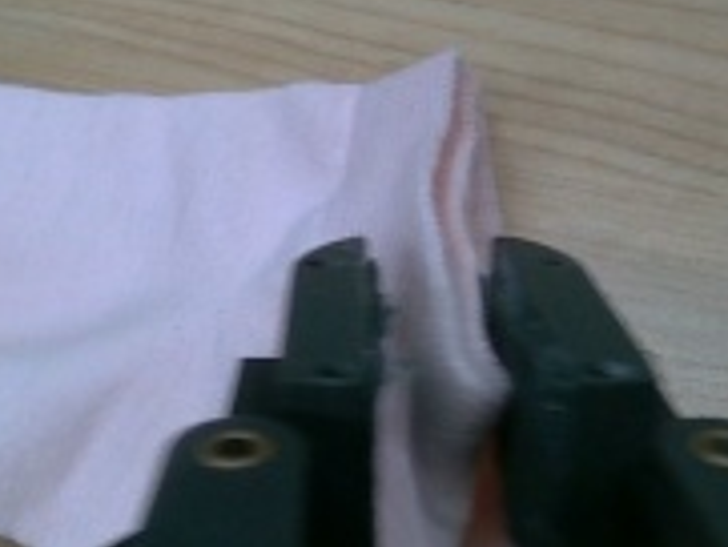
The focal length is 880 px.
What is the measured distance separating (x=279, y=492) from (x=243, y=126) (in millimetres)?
89

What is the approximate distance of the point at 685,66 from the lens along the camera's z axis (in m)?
0.132

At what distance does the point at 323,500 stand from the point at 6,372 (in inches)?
3.22

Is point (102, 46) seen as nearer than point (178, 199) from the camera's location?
No

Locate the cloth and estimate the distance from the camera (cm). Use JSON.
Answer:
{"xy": [114, 307], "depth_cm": 13.7}

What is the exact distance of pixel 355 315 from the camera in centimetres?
8.4

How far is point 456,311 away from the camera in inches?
3.76

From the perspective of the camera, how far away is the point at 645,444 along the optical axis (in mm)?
74

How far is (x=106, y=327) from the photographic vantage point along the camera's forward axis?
0.133 meters

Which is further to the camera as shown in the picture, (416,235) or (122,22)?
(122,22)

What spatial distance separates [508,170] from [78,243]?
0.240 ft

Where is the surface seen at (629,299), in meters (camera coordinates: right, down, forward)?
(0.036, 0.004, 0.120)

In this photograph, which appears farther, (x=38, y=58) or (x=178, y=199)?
(x=38, y=58)

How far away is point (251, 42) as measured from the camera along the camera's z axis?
0.171 metres

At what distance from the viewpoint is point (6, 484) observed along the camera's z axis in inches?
4.79

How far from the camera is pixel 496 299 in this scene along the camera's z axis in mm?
92

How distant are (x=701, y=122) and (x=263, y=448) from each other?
89 millimetres

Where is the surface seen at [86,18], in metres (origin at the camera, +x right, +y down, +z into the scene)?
(-0.063, -0.058, 0.196)
